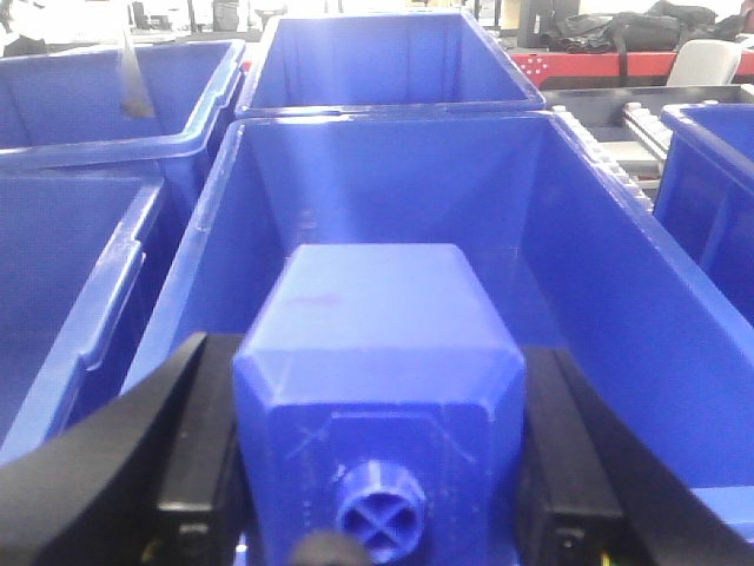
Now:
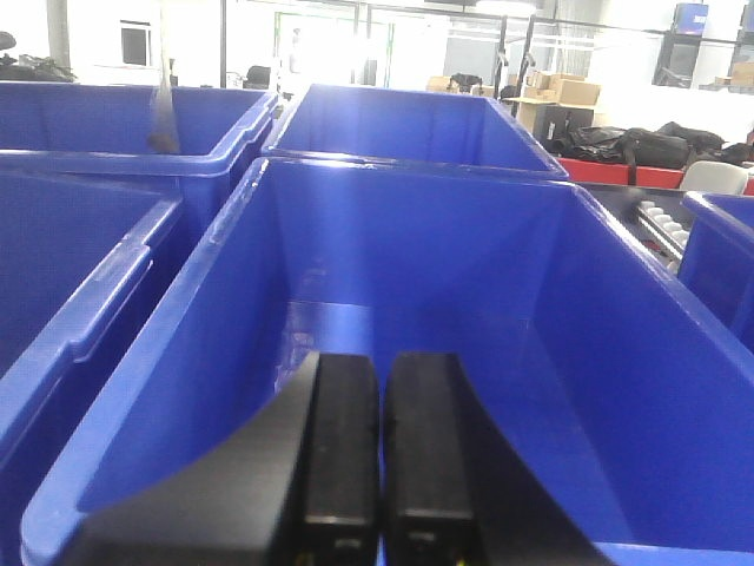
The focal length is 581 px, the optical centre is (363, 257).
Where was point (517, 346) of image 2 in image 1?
[507, 277]
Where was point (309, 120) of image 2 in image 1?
[282, 63]
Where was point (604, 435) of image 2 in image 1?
[590, 359]
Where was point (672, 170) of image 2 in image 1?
[663, 52]
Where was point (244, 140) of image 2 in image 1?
[216, 106]
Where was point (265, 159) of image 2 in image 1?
[240, 124]
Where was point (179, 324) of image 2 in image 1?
[179, 324]
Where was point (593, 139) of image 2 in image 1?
[581, 29]
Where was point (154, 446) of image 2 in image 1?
hidden
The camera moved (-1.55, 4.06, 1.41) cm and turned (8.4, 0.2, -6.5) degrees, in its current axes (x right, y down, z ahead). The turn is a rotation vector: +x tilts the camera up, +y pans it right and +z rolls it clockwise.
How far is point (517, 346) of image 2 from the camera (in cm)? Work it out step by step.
Same point in image 1: (507, 277)
Lens distortion: small
Without the rotation = (507, 277) rotated by (-8.4, -0.2, 6.5) degrees = (499, 380)
Parallax in y = 380 − 346 = 34 px
Pixels from centre = 380 − 257 = 123 px
Depth = (focal length × move down − pixels from centre × move ahead) / parallax = (581 × 4.06 − 123 × 1.41) / 34 = (2358.86 − 173.43) / 34 = 2185.43 / 34 = 64.3 cm
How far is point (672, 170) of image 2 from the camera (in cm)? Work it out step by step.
Same point in image 1: (663, 52)
Lens distortion: small
Without the rotation = (663, 52) rotated by (-8.4, -0.2, 6.5) degrees = (666, 177)
Parallax in y = 177 − 170 = 7 px, too small to triangulate
Depth by eye ≈ 256.5 cm
